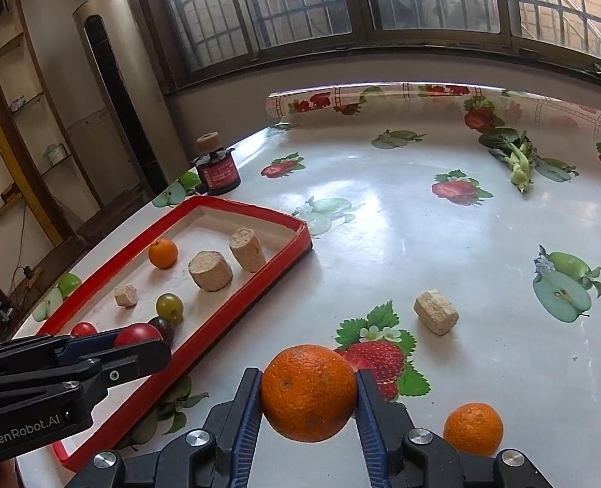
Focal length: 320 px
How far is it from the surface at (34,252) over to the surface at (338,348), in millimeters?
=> About 2238 millimeters.
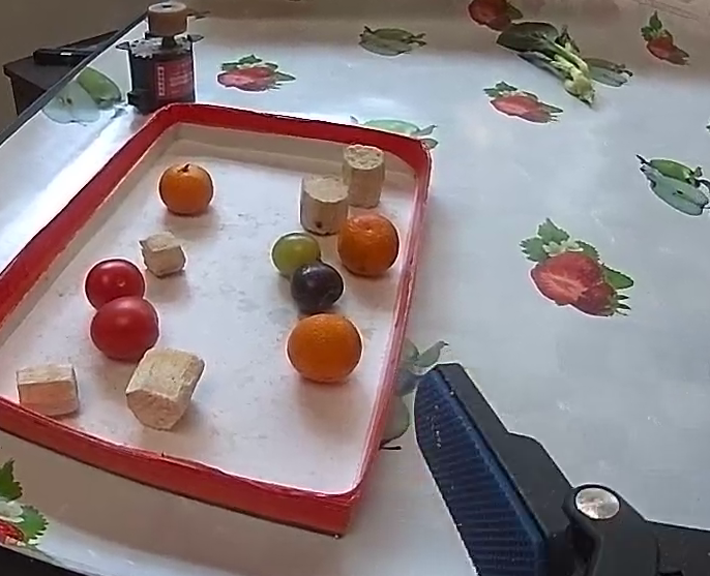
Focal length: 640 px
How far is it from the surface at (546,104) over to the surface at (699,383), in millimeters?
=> About 353 millimeters.
